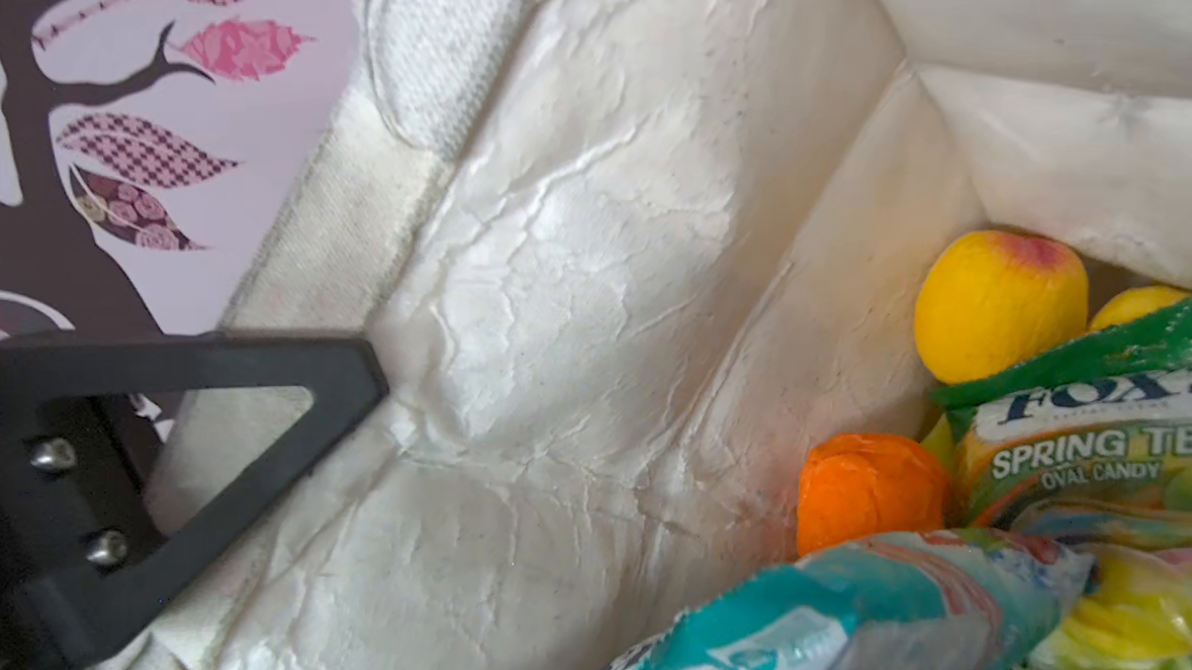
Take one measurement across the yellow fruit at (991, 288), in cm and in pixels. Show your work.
True span ≈ 5.3 cm
Opposite edges: (967, 235), (1024, 361)
Span in the image = sqrt((1024 - 967)^2 + (361 - 235)^2) = 138 px
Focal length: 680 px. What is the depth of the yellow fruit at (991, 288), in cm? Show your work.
Distance from the camera = focal length * true span / span in the image = 680 * 5.3 / 138 = 26.1 cm
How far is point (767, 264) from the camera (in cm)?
22.8
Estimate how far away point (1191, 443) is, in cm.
20.3
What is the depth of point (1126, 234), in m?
0.242
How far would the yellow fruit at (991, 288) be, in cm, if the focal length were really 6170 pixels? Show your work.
Distance from the camera = focal length * true span / span in the image = 6170 * 5.3 / 138 = 237.0 cm
